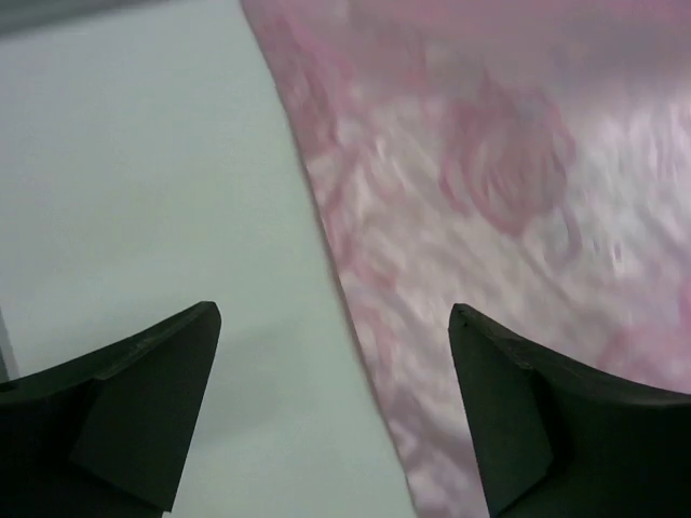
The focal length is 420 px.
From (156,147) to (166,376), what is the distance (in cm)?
31.4

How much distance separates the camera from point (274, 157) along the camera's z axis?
367 mm

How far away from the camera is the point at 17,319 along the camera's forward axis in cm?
34.6

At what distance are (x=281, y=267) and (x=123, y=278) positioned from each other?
5.33 inches

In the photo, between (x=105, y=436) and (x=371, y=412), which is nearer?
(x=105, y=436)

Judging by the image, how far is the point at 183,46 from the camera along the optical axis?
379 millimetres

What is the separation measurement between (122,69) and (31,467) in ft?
1.335

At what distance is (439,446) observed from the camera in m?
0.333

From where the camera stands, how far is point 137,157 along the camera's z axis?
0.369 m

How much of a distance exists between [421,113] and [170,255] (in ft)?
0.832

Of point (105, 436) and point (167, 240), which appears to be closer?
point (105, 436)

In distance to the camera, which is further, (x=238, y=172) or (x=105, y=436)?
(x=238, y=172)

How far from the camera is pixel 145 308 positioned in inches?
13.87

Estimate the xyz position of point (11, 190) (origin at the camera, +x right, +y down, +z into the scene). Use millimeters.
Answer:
(-294, -65, 363)

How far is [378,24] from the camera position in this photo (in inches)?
15.54

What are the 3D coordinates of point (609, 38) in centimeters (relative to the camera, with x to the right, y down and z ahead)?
(25.0, -21.7, 39.9)

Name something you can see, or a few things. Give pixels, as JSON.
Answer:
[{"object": "pillowcase", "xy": [517, 215]}]

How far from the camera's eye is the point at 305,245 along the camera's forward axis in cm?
35.8
